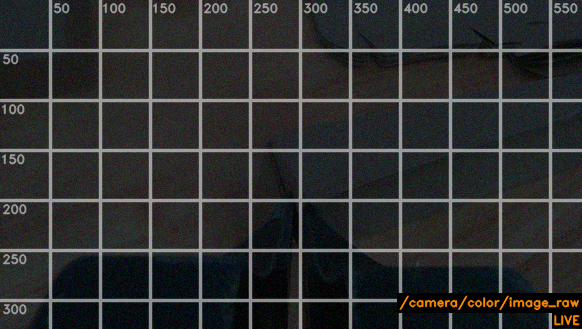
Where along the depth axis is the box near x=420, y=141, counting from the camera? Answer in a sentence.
It's roughly 15.3 centimeters from the lens.
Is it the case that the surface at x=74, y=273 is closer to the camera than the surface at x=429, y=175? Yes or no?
yes
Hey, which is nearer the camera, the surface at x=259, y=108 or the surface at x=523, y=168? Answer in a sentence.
That would be the surface at x=523, y=168.
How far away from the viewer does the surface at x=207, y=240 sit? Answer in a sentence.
That's 31.3 centimeters.
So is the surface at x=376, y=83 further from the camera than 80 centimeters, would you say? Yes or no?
no
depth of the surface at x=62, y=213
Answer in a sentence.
It's 30.5 centimeters away.
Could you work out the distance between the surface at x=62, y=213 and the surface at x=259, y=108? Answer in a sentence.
The distance is about 23.0 centimeters.
